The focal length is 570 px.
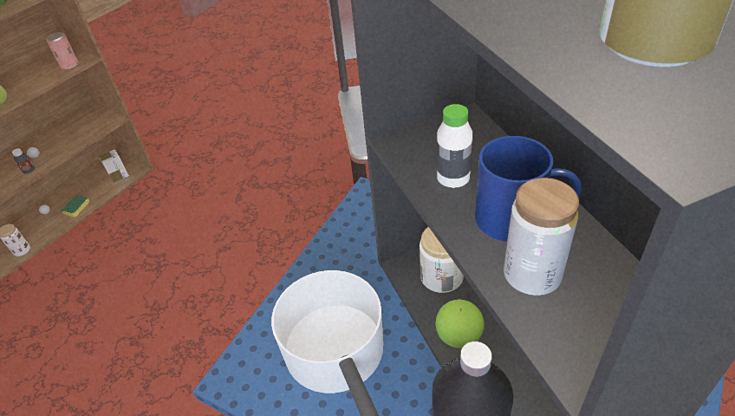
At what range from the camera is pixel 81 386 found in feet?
5.997

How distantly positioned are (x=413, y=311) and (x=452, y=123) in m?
0.393

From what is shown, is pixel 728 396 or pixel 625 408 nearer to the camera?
pixel 625 408

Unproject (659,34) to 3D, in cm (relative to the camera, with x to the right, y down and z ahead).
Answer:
(19.7, -11.7, 38.5)

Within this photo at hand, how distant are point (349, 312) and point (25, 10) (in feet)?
6.344

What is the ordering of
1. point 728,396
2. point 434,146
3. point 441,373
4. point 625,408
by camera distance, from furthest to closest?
point 728,396 → point 434,146 → point 441,373 → point 625,408

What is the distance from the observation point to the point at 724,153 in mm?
337

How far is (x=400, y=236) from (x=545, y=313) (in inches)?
17.31

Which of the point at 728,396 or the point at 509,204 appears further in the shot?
the point at 728,396

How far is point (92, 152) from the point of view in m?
2.584

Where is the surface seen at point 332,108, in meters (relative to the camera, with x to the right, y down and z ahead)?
(-0.173, -0.490, 2.808)

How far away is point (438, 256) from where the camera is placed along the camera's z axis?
0.922 meters

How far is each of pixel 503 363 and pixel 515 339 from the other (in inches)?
12.67

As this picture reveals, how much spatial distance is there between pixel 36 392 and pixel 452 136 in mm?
1759

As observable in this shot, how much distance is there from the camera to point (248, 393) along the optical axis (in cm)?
89.8

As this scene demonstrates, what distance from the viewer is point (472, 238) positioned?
688 mm

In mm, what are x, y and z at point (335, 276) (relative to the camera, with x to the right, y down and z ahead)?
(-52, 113, 942)

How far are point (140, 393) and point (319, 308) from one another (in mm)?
1097

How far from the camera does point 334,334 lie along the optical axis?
37.68 inches

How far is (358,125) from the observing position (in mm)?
1929

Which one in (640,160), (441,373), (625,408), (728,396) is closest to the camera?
(640,160)

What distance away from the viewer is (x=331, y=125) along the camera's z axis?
2.713m
